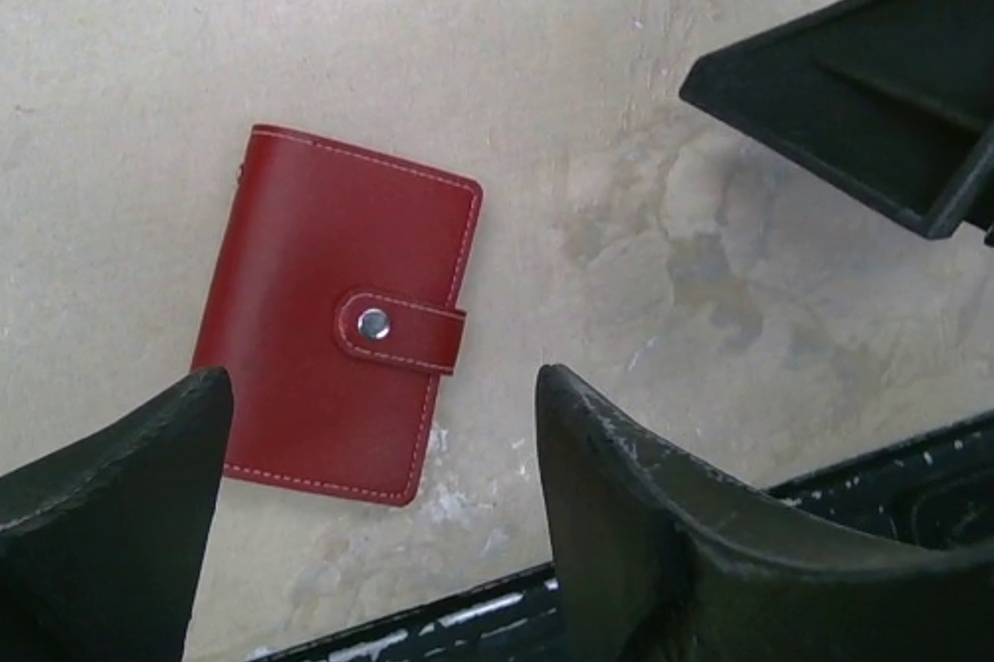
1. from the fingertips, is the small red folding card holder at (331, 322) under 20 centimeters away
Yes.
